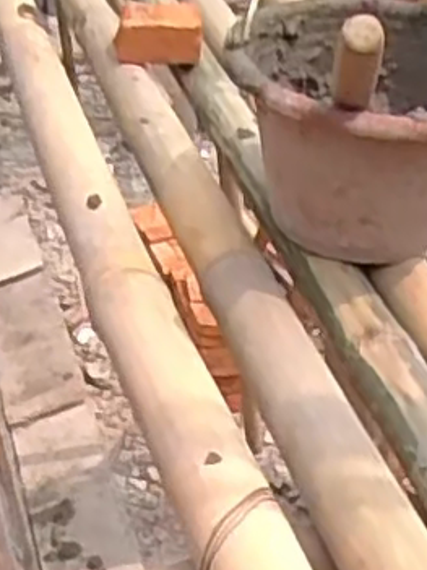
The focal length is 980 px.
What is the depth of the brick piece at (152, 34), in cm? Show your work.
Edges: (114, 38), (203, 38)
Physical size ≈ 10.2 cm
Size in pixels = 203 - 114 = 89 px
Distance from the camera = focal length × physical size / size in pixels = 980 × 10.2 / 89 = 112.3 cm
